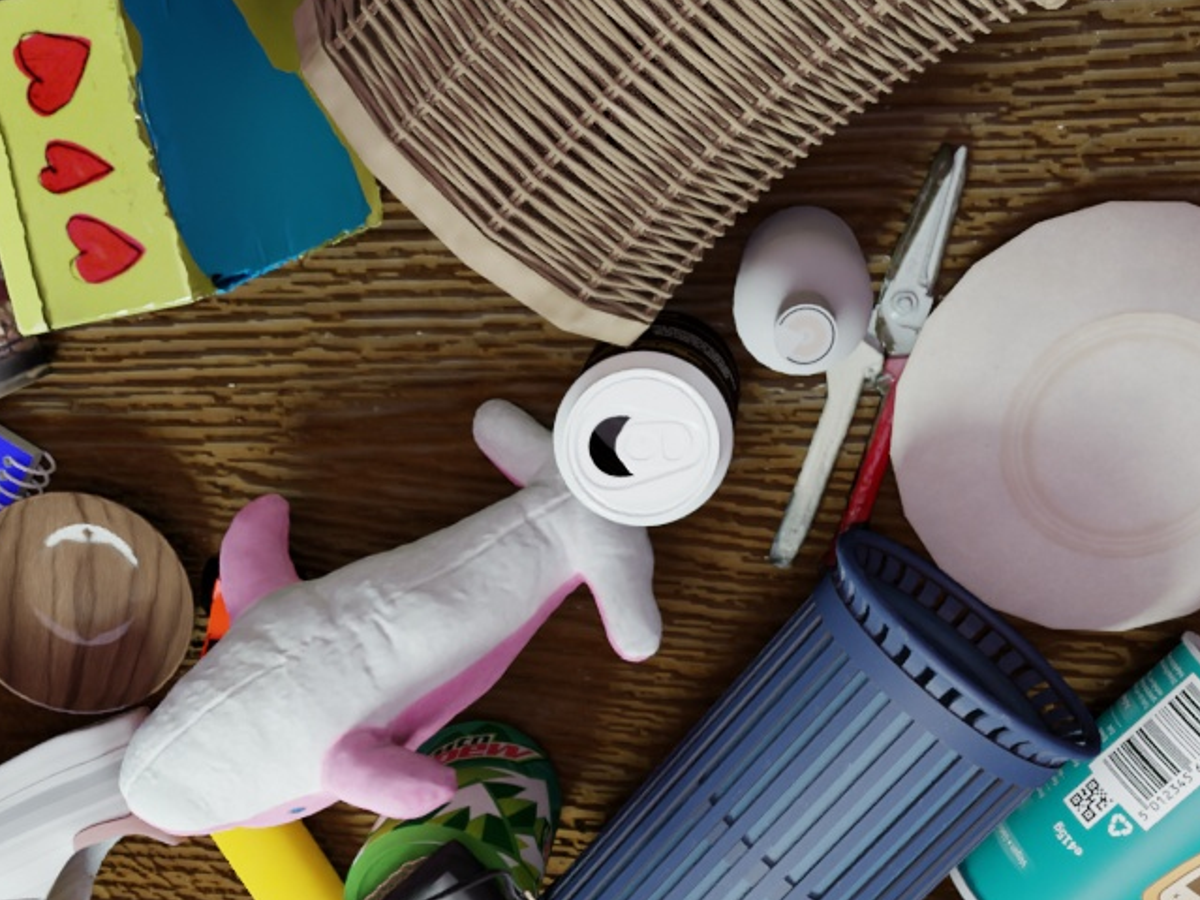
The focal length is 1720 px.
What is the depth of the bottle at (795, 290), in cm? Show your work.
Opposite edges: (802, 205), (802, 376)
Actual span ≈ 6.7 cm
Apparent span = 376 − 205 = 171 px
Distance = focal length × actual span / apparent span = 1720 × 6.7 / 171 = 67.4 cm
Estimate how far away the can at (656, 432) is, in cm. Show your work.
Opposite edges: (666, 311), (666, 525)
Actual span ≈ 9.1 cm
Apparent span = 525 − 311 = 214 px
Distance = focal length × actual span / apparent span = 1720 × 9.1 / 214 = 73.1 cm
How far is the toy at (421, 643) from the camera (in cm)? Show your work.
Opposite edges: (128, 810), (571, 493)
Actual span ≈ 25.4 cm
Apparent span = √((571 − 128)² + (810 − 493)²) = 545 px
Distance = focal length × actual span / apparent span = 1720 × 25.4 / 545 = 80.2 cm
